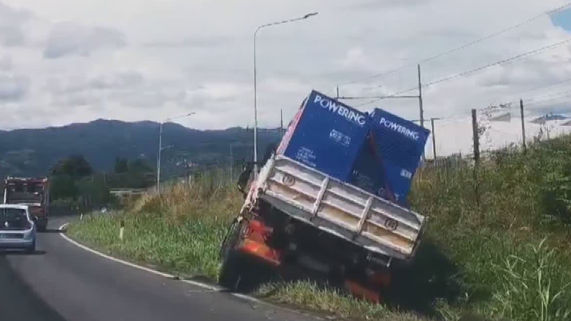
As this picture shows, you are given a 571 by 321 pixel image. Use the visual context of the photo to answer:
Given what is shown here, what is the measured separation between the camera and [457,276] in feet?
63.1

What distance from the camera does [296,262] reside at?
718 inches

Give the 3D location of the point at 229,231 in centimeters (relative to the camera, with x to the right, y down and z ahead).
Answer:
(-113, 144, 2182)

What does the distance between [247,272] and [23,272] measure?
8.32 meters

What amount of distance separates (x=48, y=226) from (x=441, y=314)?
199 ft

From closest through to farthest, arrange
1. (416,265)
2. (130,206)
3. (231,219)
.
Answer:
(416,265) → (231,219) → (130,206)

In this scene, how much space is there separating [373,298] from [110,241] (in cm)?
2538

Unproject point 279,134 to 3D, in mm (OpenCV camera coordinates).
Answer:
(-263, -1045, 43778)

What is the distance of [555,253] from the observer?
67.1 feet

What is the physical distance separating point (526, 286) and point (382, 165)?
4.25 meters

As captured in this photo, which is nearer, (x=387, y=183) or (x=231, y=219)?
(x=387, y=183)

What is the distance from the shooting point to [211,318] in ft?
53.1

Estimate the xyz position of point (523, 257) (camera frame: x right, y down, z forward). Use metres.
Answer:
(4.06, 1.65, 18.50)

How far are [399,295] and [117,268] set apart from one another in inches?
417

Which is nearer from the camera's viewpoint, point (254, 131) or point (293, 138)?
point (293, 138)

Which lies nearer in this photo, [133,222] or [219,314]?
[219,314]

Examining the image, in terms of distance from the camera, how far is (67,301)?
18.9 m

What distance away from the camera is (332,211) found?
17216mm

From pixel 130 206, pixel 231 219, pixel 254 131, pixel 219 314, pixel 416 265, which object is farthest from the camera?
pixel 130 206

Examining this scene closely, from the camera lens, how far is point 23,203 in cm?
6119

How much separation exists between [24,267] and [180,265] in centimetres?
442

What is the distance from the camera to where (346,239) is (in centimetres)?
1716

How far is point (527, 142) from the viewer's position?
87.9 feet
